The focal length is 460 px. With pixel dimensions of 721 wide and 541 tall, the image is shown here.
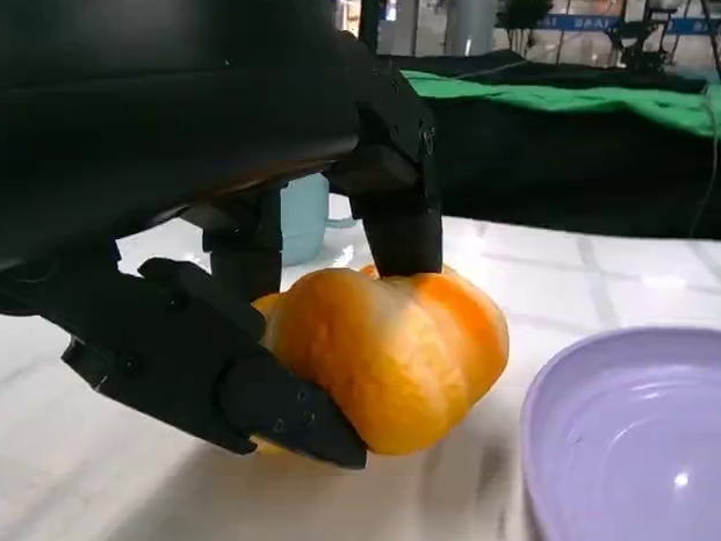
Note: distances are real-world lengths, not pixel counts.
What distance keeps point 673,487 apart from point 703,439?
0.101 ft

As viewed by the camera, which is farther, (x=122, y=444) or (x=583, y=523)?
(x=122, y=444)

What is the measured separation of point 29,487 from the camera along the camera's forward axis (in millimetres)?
152

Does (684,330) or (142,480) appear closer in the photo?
(142,480)

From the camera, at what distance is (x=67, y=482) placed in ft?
0.50

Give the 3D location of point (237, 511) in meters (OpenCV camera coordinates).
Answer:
(-0.040, 0.078, 0.146)

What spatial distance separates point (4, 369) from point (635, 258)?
410 mm

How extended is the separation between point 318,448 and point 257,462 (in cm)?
7.1

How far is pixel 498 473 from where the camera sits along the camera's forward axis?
0.532 feet

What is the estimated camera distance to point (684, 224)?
53.9 centimetres

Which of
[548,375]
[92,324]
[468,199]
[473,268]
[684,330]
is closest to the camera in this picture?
[92,324]

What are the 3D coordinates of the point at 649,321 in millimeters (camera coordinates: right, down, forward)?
(170, 30, 265)

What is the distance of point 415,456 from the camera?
16.8 cm

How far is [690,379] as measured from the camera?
0.634ft

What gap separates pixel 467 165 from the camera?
591 millimetres

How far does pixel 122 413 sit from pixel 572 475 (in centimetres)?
17.2

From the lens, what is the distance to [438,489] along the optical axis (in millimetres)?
155

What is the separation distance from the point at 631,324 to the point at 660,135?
383 mm

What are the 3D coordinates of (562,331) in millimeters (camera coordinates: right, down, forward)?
(112, 34, 252)

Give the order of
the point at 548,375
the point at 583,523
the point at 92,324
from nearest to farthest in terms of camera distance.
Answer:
the point at 92,324, the point at 583,523, the point at 548,375

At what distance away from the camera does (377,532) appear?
0.14m

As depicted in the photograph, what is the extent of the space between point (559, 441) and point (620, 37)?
99.2 centimetres

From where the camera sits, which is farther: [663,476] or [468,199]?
[468,199]
